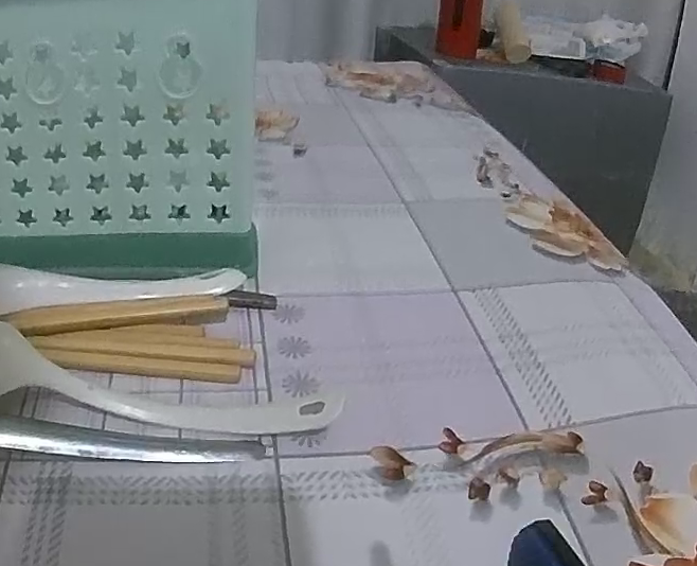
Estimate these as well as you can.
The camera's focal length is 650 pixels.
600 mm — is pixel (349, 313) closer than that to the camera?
Yes
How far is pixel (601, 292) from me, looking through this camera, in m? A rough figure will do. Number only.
0.34
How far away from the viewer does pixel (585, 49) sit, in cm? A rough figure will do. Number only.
125
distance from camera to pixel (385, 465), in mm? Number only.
227
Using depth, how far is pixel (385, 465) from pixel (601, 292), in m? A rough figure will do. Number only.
0.18
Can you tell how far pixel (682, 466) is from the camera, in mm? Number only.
230
